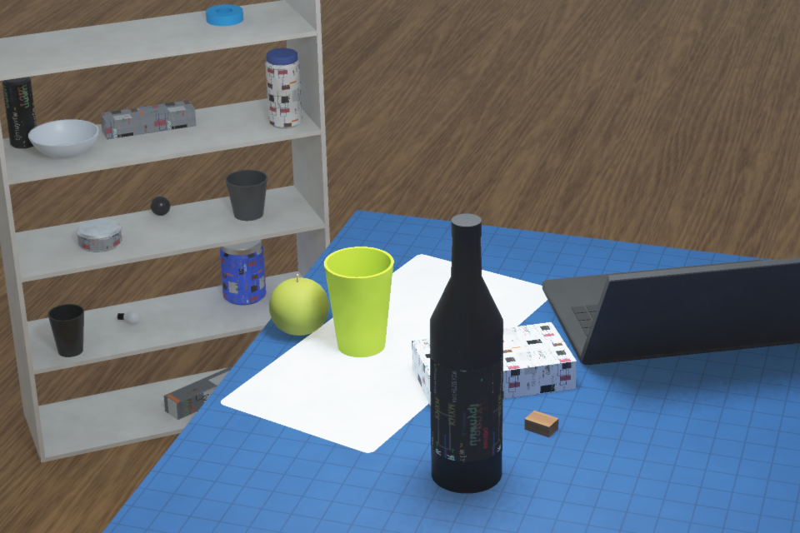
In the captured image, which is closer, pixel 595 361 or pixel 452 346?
pixel 452 346

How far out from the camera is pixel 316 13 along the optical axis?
10.499 feet

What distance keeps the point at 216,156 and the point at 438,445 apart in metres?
3.04

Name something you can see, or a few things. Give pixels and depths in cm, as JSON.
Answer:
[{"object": "cup", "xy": [360, 298], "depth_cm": 201.6}, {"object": "laptop", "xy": [678, 310], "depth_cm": 195.7}]

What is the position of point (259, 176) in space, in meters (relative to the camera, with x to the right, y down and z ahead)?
(-0.281, -0.179, 3.437)

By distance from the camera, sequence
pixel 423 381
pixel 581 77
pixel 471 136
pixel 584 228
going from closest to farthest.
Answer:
pixel 423 381, pixel 584 228, pixel 471 136, pixel 581 77

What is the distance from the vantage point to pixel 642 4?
5.84 meters

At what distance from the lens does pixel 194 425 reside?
1.93 metres

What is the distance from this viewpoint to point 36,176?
313.8 centimetres

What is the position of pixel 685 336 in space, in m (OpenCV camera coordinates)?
(0.335, 0.082, 2.015)

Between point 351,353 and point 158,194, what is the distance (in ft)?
8.36

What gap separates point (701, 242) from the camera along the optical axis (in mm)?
4214

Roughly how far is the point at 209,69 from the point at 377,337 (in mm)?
3422

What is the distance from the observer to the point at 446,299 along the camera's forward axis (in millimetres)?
1730

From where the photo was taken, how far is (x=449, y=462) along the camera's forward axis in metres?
1.79

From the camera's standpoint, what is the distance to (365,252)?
207.3cm

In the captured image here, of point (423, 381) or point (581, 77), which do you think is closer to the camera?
point (423, 381)

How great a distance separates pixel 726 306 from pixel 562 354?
19.4 centimetres
